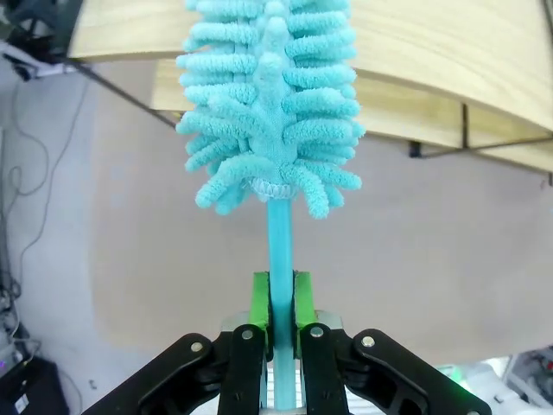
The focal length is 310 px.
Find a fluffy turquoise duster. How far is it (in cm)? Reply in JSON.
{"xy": [270, 88], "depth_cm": 10.3}
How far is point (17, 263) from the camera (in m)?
1.376
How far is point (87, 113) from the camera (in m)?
1.301
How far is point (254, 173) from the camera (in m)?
0.110
